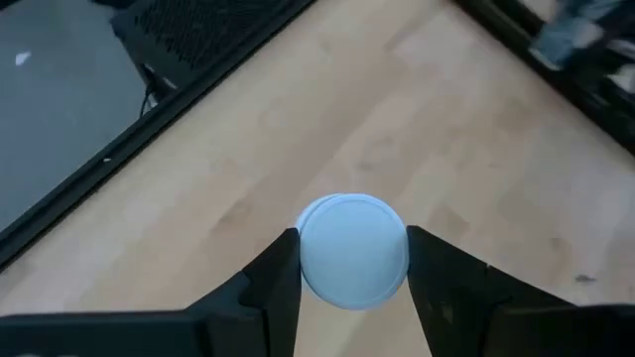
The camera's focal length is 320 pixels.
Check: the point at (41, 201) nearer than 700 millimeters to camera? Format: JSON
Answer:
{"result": true}
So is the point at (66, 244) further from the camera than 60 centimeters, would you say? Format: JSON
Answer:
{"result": false}
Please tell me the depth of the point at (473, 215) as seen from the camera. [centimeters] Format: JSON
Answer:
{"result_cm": 41.8}
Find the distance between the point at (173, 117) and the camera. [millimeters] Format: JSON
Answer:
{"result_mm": 357}
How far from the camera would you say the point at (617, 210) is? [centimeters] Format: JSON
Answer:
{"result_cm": 47.2}
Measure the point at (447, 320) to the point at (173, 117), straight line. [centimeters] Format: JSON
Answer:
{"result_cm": 35.8}
